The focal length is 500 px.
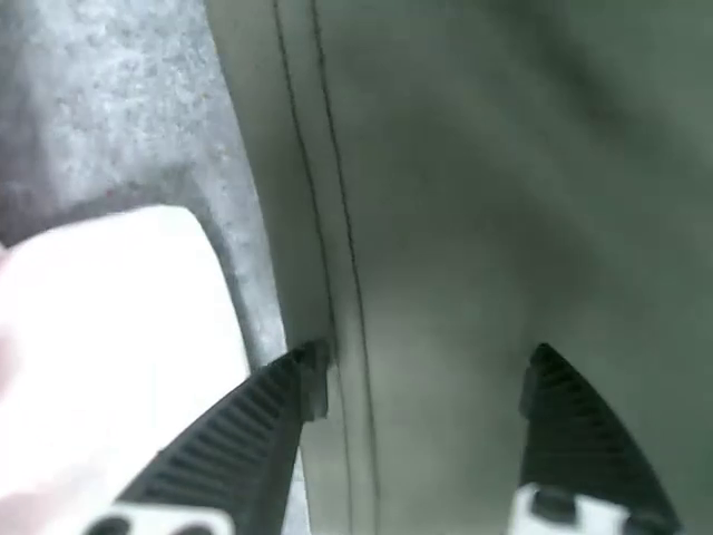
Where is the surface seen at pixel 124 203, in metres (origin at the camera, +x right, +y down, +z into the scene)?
(-0.055, -0.015, 0.120)

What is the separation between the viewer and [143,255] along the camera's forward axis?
11.0cm

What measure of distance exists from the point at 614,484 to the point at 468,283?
0.188 ft

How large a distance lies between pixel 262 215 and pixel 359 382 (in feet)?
0.17

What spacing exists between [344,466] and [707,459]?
0.327ft

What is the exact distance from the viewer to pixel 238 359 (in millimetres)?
123

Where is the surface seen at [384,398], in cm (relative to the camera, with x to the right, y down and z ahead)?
(0.8, 3.5, 13.5)

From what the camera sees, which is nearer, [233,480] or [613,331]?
[233,480]

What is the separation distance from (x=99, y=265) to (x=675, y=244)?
0.13m

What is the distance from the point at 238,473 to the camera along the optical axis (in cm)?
8.7

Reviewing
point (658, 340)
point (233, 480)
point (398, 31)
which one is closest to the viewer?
point (233, 480)

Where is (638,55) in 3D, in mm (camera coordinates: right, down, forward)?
(62, -46, 109)

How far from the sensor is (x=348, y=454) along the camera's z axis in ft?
0.47

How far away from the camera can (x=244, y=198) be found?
0.394 feet

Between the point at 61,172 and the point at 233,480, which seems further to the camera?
the point at 61,172

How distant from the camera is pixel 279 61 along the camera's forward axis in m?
0.11

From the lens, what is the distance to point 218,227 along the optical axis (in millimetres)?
122

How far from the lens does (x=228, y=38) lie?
110 millimetres

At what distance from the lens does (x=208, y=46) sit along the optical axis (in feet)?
0.36

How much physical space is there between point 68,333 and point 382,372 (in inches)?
3.08

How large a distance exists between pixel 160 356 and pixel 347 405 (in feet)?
0.16

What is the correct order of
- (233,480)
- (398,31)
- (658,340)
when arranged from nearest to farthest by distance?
1. (233,480)
2. (398,31)
3. (658,340)

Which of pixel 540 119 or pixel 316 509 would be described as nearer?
pixel 540 119
